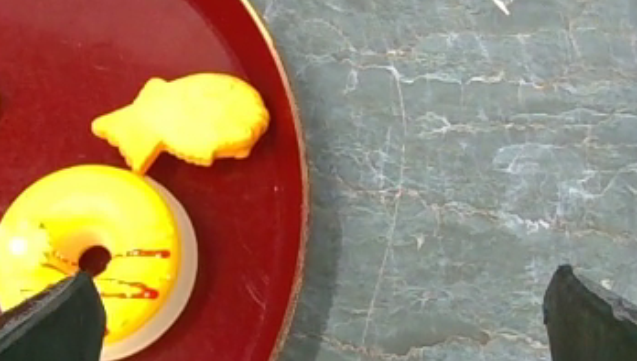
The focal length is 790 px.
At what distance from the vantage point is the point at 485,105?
32.3 cm

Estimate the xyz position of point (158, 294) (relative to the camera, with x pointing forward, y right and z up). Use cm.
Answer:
(25.7, -5.2, -3.7)

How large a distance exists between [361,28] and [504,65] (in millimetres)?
62

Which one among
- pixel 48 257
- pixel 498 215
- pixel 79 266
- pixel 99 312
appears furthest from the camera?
pixel 498 215

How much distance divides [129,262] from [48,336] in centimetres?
14.3

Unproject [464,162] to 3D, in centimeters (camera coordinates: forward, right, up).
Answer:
(31.3, 5.8, 0.7)

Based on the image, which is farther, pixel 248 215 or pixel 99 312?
pixel 248 215

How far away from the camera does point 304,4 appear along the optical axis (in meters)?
0.337

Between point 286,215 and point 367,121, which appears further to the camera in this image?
point 367,121

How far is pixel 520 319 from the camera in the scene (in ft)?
0.953

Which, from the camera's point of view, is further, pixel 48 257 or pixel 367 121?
pixel 367 121

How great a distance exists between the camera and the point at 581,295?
13.0cm

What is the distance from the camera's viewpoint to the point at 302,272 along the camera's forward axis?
0.295 m

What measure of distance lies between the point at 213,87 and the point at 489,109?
0.367 feet

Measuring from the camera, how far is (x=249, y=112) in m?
0.294

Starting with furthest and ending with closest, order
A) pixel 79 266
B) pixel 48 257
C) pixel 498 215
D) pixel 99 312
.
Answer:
pixel 498 215 → pixel 79 266 → pixel 48 257 → pixel 99 312

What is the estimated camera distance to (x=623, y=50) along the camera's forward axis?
1.098 feet

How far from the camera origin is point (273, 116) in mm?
303

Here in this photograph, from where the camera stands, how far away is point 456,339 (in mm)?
287

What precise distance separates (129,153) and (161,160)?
0.019 metres

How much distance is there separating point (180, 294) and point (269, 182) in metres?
0.057

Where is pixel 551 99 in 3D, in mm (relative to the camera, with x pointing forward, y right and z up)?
(325, 96, 33)

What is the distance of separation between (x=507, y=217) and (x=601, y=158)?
1.87 inches
